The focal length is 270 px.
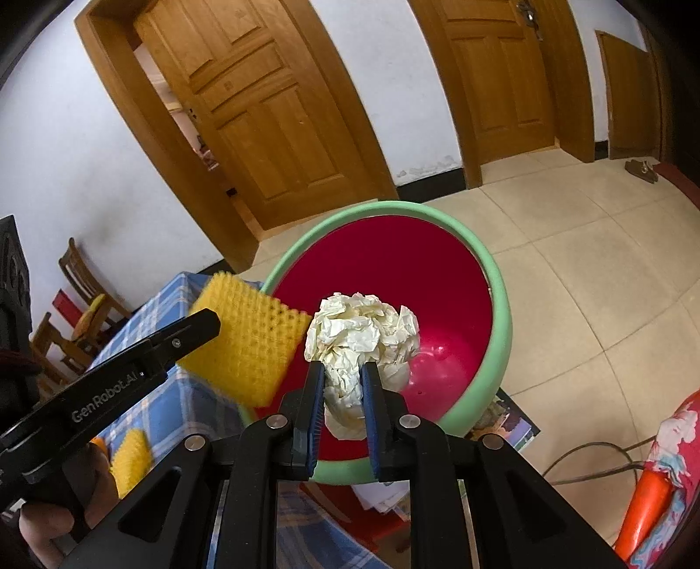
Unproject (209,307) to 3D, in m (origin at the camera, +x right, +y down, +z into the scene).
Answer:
(-0.089, 0.006, 0.165)

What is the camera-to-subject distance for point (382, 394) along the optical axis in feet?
0.311

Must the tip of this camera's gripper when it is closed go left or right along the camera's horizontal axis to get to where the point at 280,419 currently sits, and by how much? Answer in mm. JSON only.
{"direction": "left", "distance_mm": 21}

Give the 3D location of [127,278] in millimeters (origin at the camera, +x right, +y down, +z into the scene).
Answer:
(-1497, -148, 1437)

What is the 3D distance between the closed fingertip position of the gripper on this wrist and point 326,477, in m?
0.071

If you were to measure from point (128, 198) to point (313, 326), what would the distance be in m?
1.590

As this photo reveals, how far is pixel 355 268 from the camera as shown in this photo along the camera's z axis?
0.318 meters

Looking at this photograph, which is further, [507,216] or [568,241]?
[507,216]

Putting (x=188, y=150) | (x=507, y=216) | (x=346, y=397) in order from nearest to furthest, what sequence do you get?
(x=346, y=397)
(x=507, y=216)
(x=188, y=150)

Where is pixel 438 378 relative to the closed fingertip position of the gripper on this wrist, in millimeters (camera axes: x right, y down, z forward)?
(143, 84, 255)

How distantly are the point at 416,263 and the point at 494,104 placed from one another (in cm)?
147.2

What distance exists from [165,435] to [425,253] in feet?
1.010

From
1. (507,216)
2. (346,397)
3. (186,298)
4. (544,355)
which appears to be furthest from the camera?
(507,216)

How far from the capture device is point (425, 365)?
40.3 cm

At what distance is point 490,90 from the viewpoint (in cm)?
96.7

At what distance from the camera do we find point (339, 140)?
1.196m

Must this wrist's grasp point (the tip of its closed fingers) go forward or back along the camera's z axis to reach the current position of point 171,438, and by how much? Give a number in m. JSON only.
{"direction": "forward", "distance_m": 0.045}

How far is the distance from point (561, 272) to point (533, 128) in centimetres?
112.1

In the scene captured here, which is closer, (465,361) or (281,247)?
(465,361)

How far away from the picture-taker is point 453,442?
0.070 metres

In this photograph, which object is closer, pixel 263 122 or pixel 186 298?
pixel 186 298

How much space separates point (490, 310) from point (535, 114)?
1.757 metres

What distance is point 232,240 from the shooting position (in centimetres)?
138.1

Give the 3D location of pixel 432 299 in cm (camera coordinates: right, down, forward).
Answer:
(11.4, 0.0, 33.5)

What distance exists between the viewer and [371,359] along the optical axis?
0.119m

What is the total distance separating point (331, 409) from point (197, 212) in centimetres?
140.3

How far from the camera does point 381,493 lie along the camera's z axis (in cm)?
31.4
